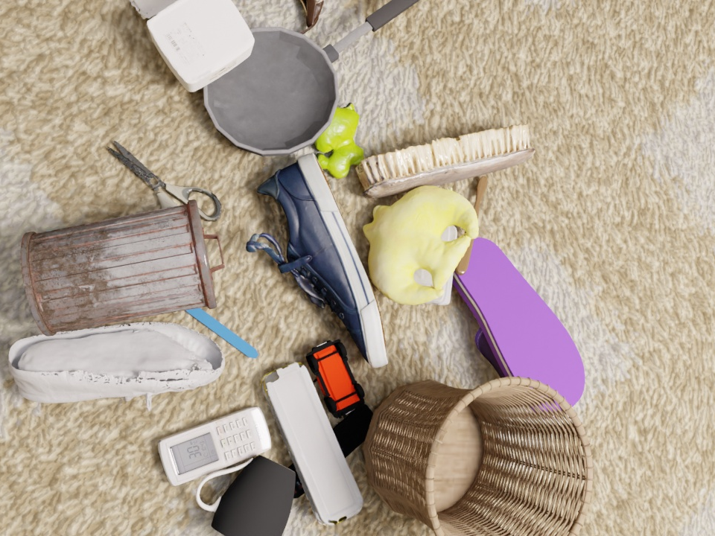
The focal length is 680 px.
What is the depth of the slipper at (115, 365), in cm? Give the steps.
Edge pixels: (9, 365), (223, 365)
Physical size across the line of sight ≈ 25.7 cm
Size in pixels = 223 - 9 = 214 px
Depth = focal length × physical size / size in pixels = 680 × 25.7 / 214 = 81.7 cm
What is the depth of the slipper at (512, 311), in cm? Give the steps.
Edge pixels: (458, 264), (575, 404)
Physical size across the line of sight ≈ 25.7 cm
Size in pixels = √((575 - 458)² + (404 - 264)²) = 182 px
Depth = focal length × physical size / size in pixels = 680 × 25.7 / 182 = 96.0 cm
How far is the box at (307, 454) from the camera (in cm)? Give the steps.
Edge pixels: (277, 368), (342, 520)
Physical size across the line of sight ≈ 21.2 cm
Size in pixels = √((342 - 277)² + (520 - 368)²) = 165 px
Depth = focal length × physical size / size in pixels = 680 × 21.2 / 165 = 87.4 cm
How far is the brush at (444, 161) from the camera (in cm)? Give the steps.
Edge pixels: (359, 180), (530, 140)
Physical size across the line of sight ≈ 24.6 cm
Size in pixels = √((530 - 359)² + (180 - 140)²) = 176 px
Depth = focal length × physical size / size in pixels = 680 × 24.6 / 176 = 95.0 cm
